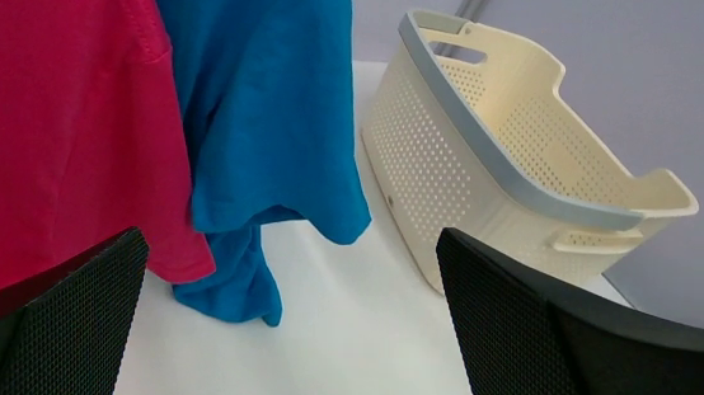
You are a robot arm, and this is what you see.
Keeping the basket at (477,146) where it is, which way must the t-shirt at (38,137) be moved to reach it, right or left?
right

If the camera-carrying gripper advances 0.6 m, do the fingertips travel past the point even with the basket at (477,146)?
yep

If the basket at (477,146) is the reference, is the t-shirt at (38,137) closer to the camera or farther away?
closer

